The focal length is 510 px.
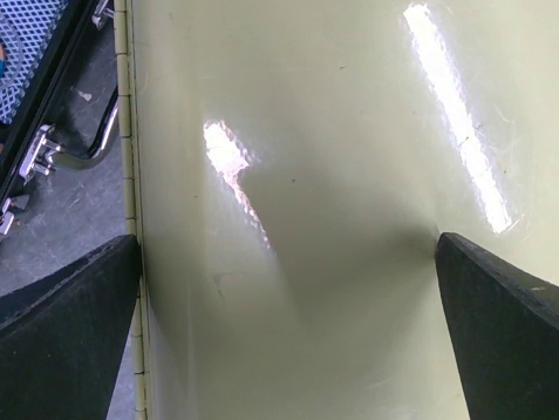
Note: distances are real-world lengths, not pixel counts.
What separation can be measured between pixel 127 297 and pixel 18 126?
0.589ft

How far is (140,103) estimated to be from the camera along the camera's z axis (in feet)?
0.460

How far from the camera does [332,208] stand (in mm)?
144

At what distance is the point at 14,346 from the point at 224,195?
6.7cm

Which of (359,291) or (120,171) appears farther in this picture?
(120,171)

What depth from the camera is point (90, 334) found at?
112 millimetres

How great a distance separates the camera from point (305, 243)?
0.144 m

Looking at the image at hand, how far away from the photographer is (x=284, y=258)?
0.472 ft

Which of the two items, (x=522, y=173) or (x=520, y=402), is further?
(x=522, y=173)

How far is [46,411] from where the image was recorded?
9.4 cm

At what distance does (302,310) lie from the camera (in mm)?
147

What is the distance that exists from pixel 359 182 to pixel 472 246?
35mm

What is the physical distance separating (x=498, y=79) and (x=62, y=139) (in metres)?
0.253

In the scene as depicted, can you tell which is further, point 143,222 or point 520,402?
point 143,222

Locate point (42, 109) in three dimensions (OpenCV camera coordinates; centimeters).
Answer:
(-12.7, -5.4, 27.2)

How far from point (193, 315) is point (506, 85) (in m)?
0.116

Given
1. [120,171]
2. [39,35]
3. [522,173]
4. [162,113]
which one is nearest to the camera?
[162,113]

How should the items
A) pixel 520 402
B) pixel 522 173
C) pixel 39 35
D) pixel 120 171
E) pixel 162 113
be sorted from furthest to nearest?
pixel 120 171, pixel 39 35, pixel 522 173, pixel 162 113, pixel 520 402

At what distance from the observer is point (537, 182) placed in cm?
16.1

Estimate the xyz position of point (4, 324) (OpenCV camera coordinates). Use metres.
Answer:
(-0.045, 0.019, 0.085)

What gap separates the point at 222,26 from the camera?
133 mm

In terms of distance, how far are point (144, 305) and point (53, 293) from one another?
0.056 meters

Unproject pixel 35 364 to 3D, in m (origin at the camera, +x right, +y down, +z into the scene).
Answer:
(-0.042, 0.027, 0.090)
